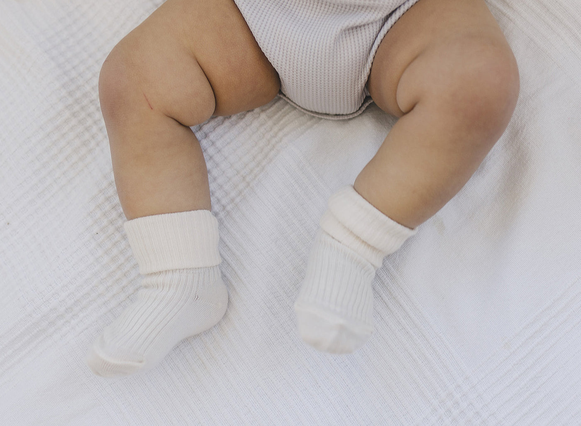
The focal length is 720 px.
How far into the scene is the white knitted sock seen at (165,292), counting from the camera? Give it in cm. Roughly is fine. 48 centimeters
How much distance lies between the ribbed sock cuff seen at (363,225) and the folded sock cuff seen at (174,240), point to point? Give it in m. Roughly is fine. 0.13 meters
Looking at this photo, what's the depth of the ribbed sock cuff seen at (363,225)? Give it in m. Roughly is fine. 0.45 meters
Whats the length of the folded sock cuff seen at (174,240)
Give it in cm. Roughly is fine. 6 centimeters
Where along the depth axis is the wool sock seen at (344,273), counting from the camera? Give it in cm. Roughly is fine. 46 centimeters
